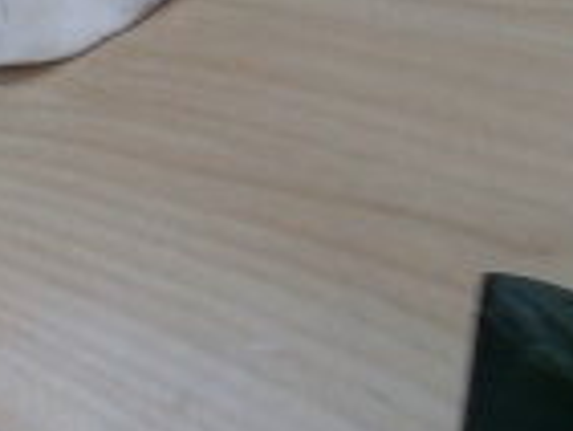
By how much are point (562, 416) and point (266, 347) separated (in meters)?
0.11

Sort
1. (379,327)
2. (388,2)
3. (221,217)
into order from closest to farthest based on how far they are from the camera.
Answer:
(379,327) → (221,217) → (388,2)

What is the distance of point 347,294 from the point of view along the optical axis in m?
0.20

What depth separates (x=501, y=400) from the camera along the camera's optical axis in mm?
95

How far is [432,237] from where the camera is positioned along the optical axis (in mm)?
209

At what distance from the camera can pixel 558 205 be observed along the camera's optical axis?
21.2 centimetres

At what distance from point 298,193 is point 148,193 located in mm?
38

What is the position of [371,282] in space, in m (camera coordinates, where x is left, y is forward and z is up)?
(-0.018, 0.202, -0.015)

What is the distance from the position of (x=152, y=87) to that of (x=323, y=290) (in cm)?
8.5

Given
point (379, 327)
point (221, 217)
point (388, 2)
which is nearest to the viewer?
point (379, 327)

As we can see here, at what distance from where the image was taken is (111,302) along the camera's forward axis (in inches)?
8.02

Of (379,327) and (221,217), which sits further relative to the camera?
(221,217)

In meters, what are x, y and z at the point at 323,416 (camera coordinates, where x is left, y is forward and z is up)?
(-0.007, 0.182, -0.041)

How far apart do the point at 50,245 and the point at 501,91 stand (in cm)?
11.9

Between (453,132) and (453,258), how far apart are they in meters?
0.04

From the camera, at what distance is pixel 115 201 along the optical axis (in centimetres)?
22.4

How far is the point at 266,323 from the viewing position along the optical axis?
0.648 ft

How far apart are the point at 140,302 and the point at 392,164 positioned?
7.0cm

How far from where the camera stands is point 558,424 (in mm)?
85

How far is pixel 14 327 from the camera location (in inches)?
7.92

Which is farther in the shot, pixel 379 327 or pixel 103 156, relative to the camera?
pixel 103 156

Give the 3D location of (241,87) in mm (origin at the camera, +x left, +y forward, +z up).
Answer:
(13, 246, 35)

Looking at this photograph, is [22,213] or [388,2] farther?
[388,2]
